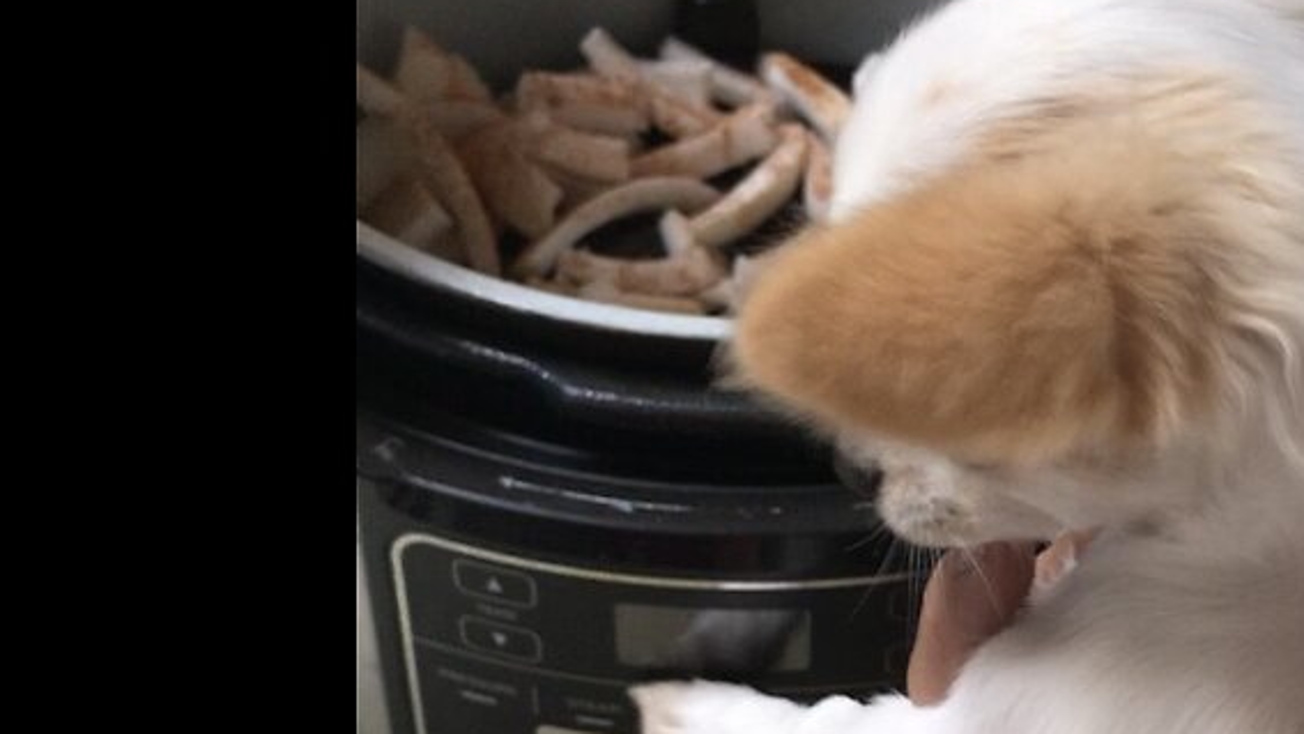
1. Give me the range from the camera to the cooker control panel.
approximately 115.7 cm
